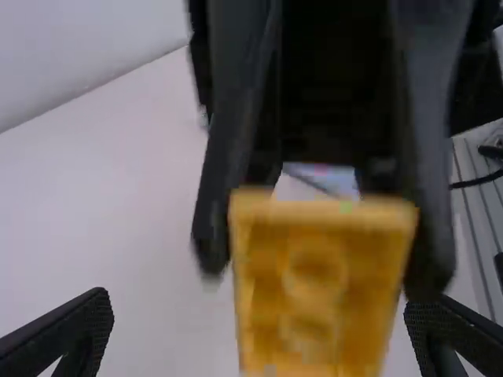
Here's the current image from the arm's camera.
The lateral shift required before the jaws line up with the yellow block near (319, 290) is 1 cm right.
